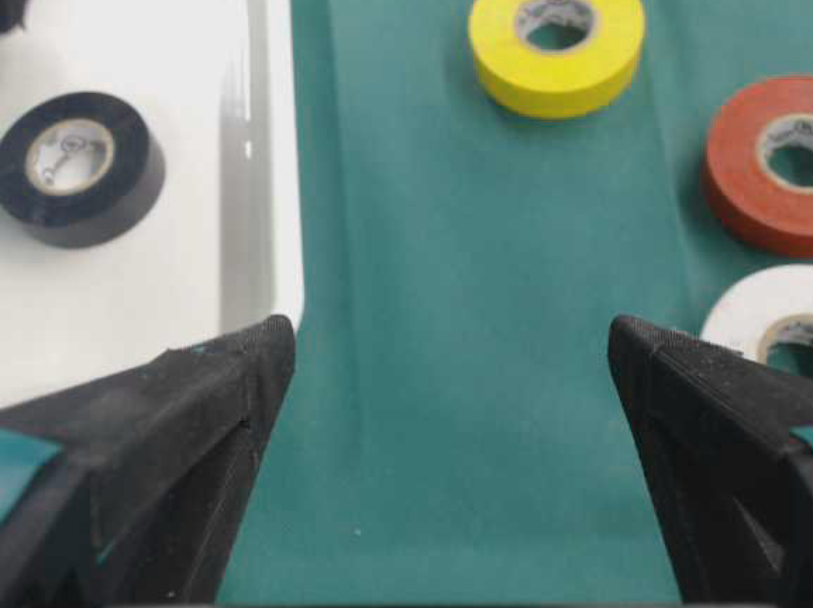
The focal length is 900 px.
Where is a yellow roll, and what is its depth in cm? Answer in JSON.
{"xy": [537, 82], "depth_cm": 37.3}
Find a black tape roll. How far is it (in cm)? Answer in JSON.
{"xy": [92, 131], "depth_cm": 37.9}
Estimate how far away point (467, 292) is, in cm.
35.4
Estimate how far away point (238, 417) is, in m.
0.137
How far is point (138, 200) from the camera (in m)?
0.371
